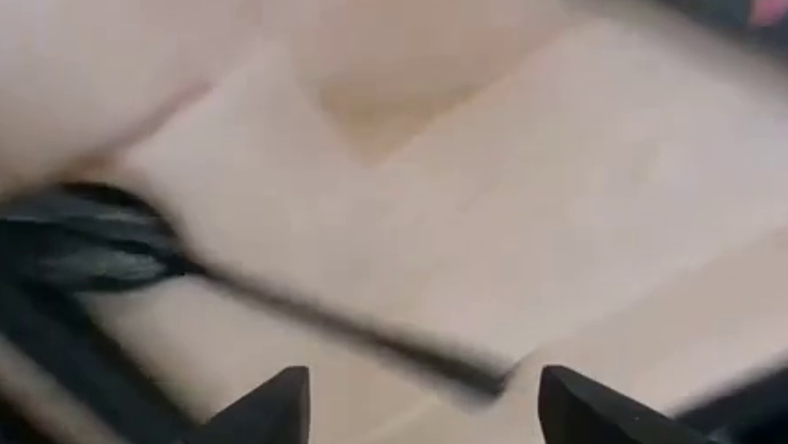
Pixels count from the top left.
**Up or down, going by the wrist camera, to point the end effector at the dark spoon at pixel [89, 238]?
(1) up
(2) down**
1

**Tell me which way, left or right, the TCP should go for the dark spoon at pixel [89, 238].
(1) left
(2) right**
1

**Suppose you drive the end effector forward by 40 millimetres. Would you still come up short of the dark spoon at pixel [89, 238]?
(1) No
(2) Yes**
2

